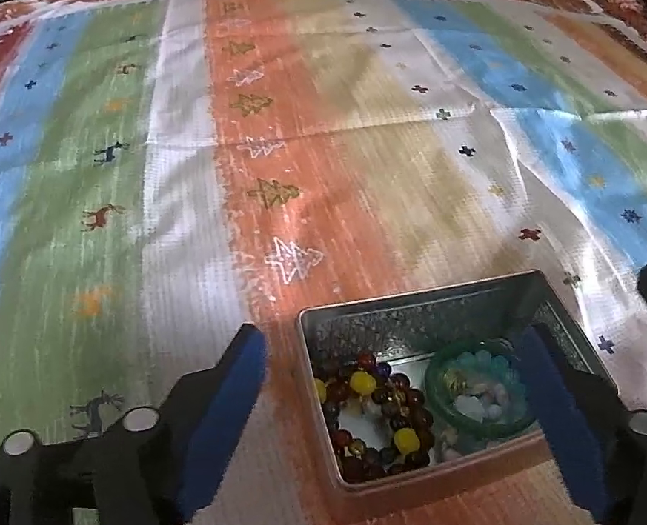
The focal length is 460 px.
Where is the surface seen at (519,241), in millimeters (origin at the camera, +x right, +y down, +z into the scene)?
(158, -16, 343)

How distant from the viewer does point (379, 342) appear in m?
0.249

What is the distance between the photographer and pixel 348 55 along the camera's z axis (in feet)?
1.709

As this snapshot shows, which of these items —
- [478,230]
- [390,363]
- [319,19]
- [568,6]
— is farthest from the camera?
[568,6]

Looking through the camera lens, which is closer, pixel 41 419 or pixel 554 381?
pixel 554 381

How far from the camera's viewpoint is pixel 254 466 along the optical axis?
0.222m

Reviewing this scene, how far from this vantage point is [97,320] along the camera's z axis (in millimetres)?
266

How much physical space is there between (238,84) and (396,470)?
0.409 meters

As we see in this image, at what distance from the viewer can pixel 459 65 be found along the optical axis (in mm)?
530

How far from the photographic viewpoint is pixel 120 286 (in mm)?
286

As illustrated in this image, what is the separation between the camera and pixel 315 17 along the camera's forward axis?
0.589 meters

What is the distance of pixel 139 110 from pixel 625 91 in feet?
2.261

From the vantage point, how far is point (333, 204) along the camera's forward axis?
0.358m

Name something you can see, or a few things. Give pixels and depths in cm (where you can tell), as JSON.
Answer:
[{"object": "green bangle", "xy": [482, 397]}, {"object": "striped bedspread", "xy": [311, 145], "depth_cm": 40.4}, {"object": "metal tin", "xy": [437, 315], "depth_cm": 24.2}]

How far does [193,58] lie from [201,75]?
0.148 feet

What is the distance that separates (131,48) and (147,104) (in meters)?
0.148

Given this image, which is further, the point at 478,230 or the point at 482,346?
the point at 478,230

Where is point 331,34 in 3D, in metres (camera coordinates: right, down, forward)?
(0.004, -0.305, 0.558)
